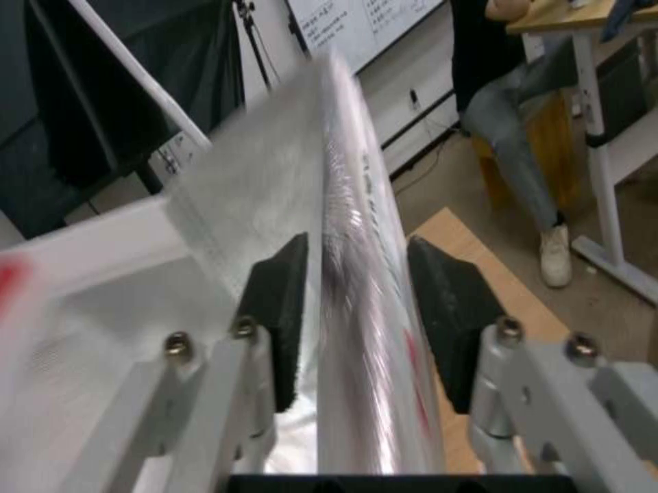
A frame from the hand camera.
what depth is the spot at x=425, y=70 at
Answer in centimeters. 260.3 cm
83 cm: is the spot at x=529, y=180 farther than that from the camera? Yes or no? Yes
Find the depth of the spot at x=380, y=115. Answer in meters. 2.662 m
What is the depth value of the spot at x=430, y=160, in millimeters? 2714 mm
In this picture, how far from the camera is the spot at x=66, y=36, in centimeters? 87.4 cm
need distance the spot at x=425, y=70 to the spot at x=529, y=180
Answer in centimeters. 152.5 cm
